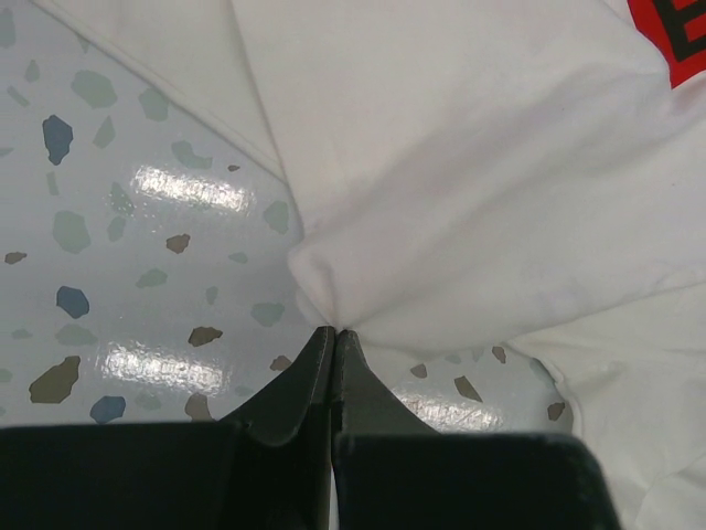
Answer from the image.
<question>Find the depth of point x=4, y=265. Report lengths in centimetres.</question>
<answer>18.7</answer>
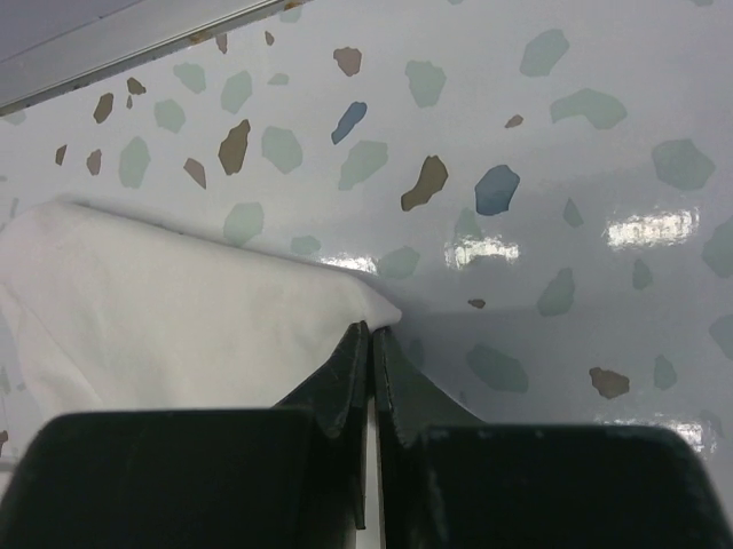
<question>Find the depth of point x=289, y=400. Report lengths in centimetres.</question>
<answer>8.4</answer>
